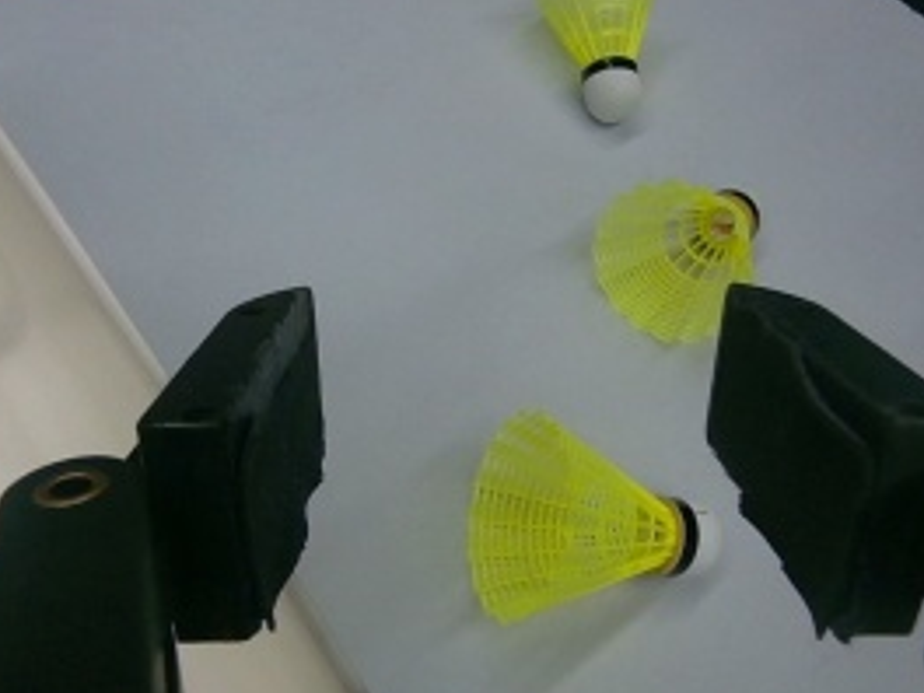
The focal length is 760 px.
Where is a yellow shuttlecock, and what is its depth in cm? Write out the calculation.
Location: (575, 530)
Opposite edges: (543, 413), (594, 588)
Size in pixels = sqrt((594 - 543)**2 + (588 - 413)**2) = 182 px
Physical size ~ 5.4 cm
Depth = focal length * physical size / size in pixels = 760 * 5.4 / 182 = 22.5 cm
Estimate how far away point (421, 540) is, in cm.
25.5
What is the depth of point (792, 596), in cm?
27.0
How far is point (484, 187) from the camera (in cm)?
33.4
